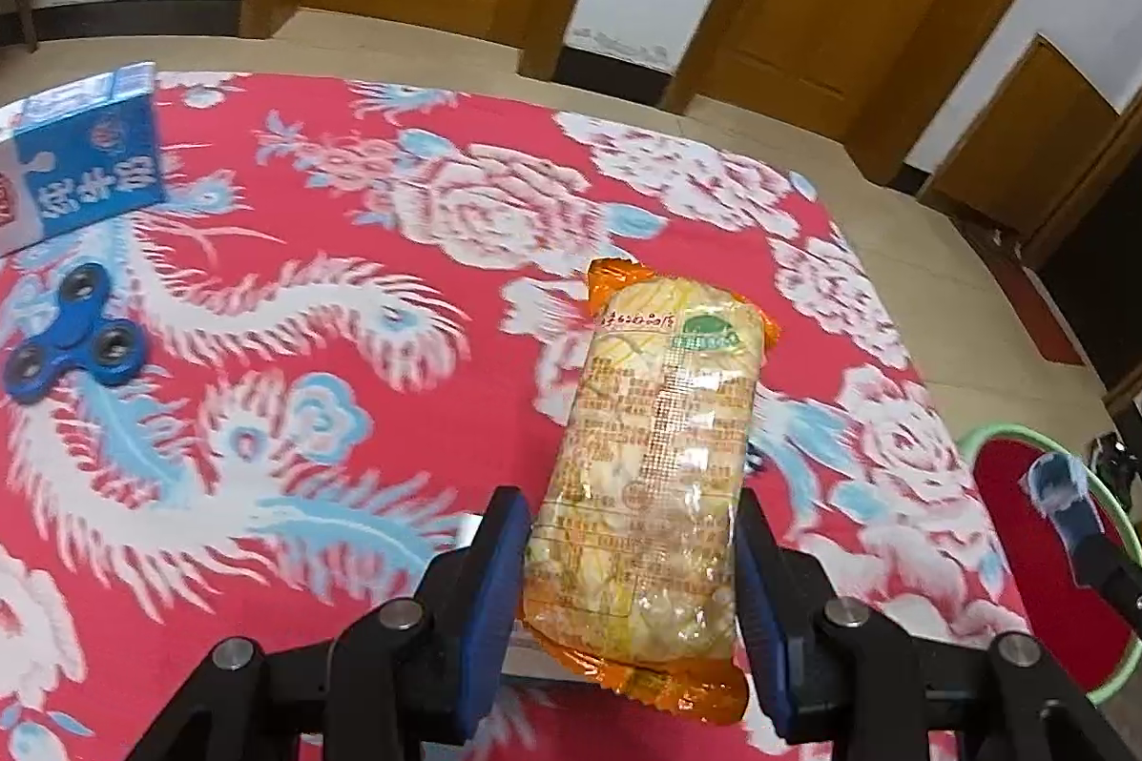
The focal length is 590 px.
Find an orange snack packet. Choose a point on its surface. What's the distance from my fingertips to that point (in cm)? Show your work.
Where the fingertips would meet: at (631, 505), depth ≈ 13.1 cm
Orange snack packet: at (631, 554), depth ≈ 10.9 cm
Ahead = object depth - fingertip depth = 10.9 - 13.1 = -2.2 cm
Right of the fingertips ≈ 0.0 cm
Down from the fingertips ≈ 0.4 cm
Distance = √(ahead² + right² + down²) = √((-2.2)² + 0.0² + 0.4²) = 2.2 cm
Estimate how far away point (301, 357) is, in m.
0.20
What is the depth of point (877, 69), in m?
1.94
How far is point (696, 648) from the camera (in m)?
0.10
